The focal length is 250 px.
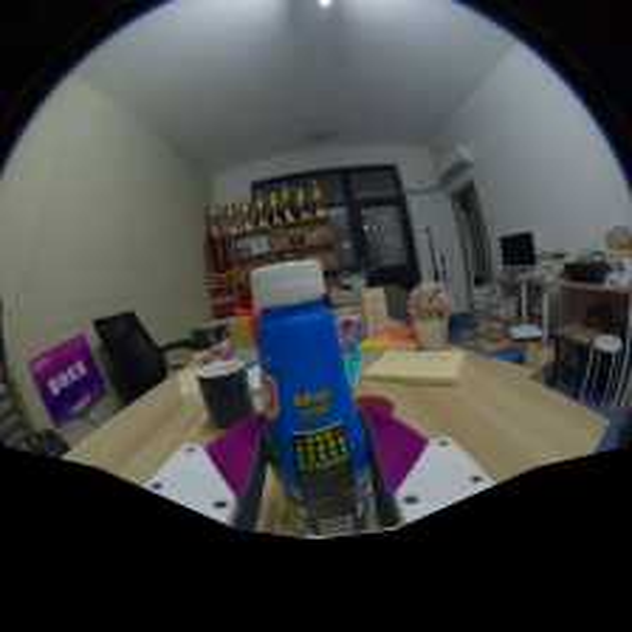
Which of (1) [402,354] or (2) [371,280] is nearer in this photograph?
(1) [402,354]

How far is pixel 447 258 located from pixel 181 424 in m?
4.203

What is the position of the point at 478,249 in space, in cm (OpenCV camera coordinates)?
(253.6, -102.5, 318.4)

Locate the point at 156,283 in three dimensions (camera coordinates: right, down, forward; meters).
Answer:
(-1.592, -0.307, 2.048)

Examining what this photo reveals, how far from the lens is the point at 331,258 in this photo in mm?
3410

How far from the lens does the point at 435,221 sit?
3545mm

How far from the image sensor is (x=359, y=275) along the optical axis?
356.1 centimetres

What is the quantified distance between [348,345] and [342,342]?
0.085ft

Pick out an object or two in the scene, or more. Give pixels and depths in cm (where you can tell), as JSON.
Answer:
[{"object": "shelf", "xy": [260, 241], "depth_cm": 334.5}, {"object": "dark cup", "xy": [224, 393], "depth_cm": 31.6}, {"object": "purple sign", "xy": [63, 376]}, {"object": "black chair", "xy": [131, 354], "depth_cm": 125.3}, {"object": "dark doorway", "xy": [373, 221], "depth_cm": 357.0}, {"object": "blue cap", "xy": [286, 286], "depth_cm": 10.9}]

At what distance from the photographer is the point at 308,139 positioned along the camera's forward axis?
292.4 cm

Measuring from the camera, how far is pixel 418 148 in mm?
3333

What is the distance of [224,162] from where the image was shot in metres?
3.023

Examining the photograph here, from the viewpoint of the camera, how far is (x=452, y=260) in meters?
3.624

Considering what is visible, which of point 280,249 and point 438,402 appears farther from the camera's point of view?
point 280,249

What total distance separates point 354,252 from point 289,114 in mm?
2228

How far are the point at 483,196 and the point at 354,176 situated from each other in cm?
204.6

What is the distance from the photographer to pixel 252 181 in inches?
132.72

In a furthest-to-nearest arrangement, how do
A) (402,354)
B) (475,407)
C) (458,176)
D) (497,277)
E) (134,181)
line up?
(458,176) → (497,277) → (134,181) → (402,354) → (475,407)
